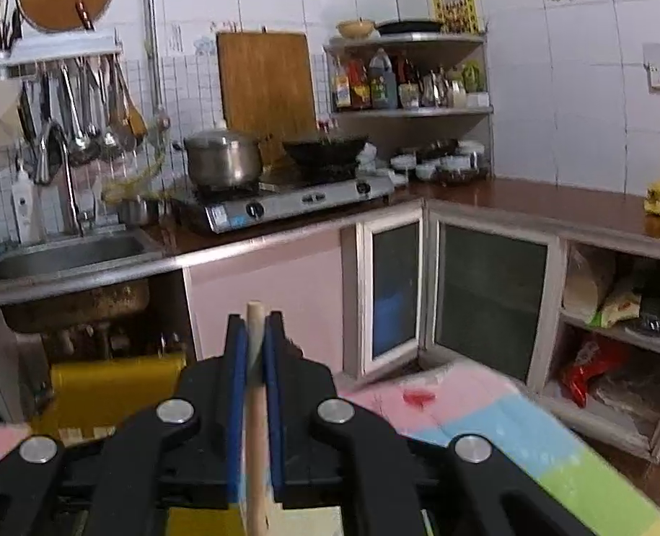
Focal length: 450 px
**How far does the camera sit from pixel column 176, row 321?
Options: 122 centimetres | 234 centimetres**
122 centimetres

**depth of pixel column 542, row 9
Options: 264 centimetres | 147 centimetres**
147 centimetres

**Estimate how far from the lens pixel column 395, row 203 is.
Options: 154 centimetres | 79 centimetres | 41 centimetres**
154 centimetres

